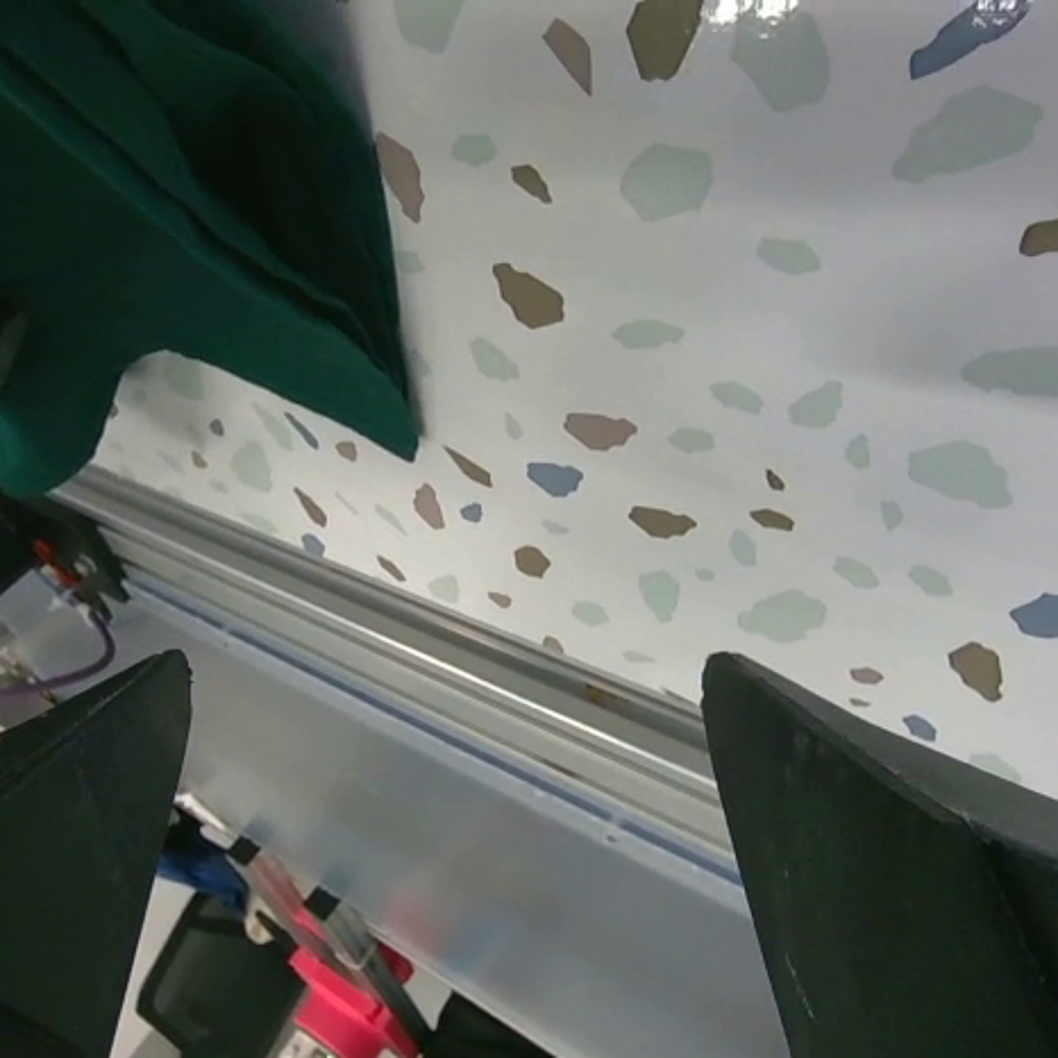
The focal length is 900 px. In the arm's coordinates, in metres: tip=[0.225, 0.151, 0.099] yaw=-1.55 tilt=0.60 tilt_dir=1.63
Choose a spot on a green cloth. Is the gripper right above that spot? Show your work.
Green cloth: at (130, 171)
Spot straight below the gripper: (684, 369)
Offset right in the picture ≈ -0.120 m
Offset up in the picture ≈ 0.028 m
Picture right, in the arm's axes = (cos(yaw), sin(yaw)) = (cos(-1.55), sin(-1.55)) = (0.021, -1.000)
Picture up, in the arm's axes = (-sin(yaw), cos(yaw)) = (1.000, 0.021)
Move = offset right × picture right + offset up × picture up = -0.120 × (0.021, -1.000) + 0.028 × (1.000, 0.021) = (0.025, 0.121) m
New position = tip + move = (0.225, 0.151) + (0.025, 0.121) = (0.250, 0.272) m
Length of the move = √(0.025² + 0.121²) = 0.124 m
Lined up (within 0.02 m)? 0.124 ≥ 0.02, so no
